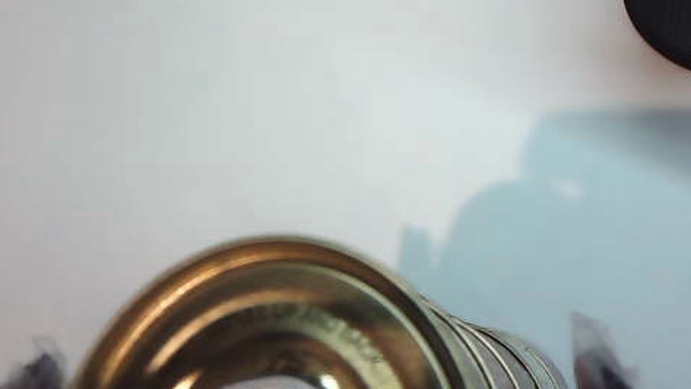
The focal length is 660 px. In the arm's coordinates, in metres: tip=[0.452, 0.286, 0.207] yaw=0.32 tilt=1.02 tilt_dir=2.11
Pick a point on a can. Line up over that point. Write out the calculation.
Can: pixel (275, 345)
Where the gripper would land: (317, 362)
Gap right in the picture ≈ 0.003 m
Gap up in the picture ≈ 0.001 m
Picture right, in the arm's axes = (cos(yaw), sin(yaw)) = (cos(0.32), sin(0.32)) = (0.949, 0.315)
Picture up, in the arm's axes = (-sin(yaw), cos(yaw)) = (-0.315, 0.949)
Move = gap right × picture right + gap up × picture up = 0.003 × (0.949, 0.315) + 0.001 × (-0.315, 0.949) = (0.003, 0.002) m
Goal = tip + move = (0.452, 0.286) + (0.003, 0.002) = (0.455, 0.288) m
Distance to move = √(0.003² + 0.002²) = 0.004 m
Lined up before moving (within 0.02 m)? 0.004 < 0.02, so yes
